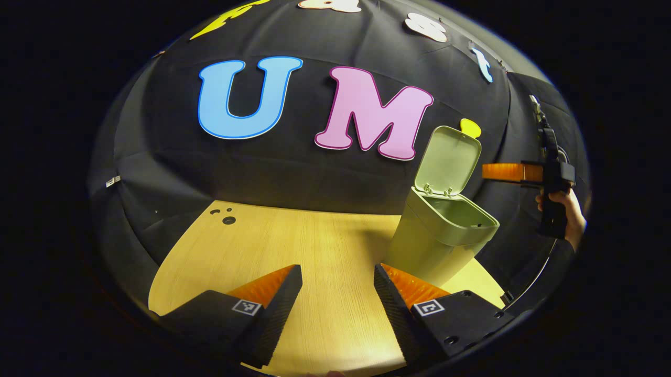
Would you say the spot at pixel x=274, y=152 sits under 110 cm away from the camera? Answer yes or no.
Yes.
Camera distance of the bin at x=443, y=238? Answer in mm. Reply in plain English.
From where the picture was taken, the bin at x=443, y=238 is about 263 mm away.
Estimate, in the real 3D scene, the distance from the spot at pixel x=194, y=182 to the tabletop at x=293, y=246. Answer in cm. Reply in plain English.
Going straight from the spot at pixel x=194, y=182 to the tabletop at x=293, y=246 covers 53.6 cm.
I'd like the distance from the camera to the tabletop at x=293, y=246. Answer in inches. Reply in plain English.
The distance from the camera to the tabletop at x=293, y=246 is 20.0 in.
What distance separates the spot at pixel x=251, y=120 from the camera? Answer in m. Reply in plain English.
In camera coordinates, the spot at pixel x=251, y=120 has a depth of 0.419 m.
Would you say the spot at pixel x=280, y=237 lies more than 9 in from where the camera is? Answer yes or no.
Yes.
